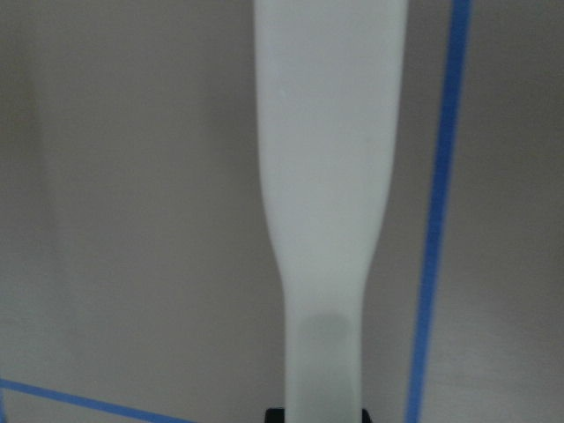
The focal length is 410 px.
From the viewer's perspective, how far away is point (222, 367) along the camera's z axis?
0.32 m

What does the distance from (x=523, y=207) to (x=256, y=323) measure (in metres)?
0.20

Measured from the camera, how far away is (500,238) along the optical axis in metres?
0.25

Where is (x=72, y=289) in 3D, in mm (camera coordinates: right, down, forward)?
(-178, 67, 344)

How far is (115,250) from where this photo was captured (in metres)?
0.32

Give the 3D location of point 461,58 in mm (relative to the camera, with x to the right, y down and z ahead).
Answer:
(100, -85, 229)

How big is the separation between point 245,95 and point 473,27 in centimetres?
13.9

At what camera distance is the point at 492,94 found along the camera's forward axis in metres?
0.23

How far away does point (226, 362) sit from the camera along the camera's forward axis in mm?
321

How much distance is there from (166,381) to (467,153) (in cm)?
29.0

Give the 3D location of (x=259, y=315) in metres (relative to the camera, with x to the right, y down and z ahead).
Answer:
(-0.018, 0.078, 0.304)

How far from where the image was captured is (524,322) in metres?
0.25

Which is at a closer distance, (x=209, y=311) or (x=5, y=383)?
(x=209, y=311)

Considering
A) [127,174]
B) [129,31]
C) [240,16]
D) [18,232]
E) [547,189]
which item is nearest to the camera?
[547,189]

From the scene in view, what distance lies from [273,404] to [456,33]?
0.29 metres

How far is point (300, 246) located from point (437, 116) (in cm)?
14.0

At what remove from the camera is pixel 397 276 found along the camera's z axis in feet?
0.88

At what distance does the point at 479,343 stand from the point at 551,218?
3.59 inches

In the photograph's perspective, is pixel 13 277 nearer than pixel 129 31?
No

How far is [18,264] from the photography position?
0.35 metres

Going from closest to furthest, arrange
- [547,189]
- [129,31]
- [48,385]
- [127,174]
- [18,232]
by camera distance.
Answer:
1. [547,189]
2. [129,31]
3. [127,174]
4. [18,232]
5. [48,385]

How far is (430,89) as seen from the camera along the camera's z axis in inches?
9.32

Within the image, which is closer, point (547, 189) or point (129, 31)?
point (547, 189)
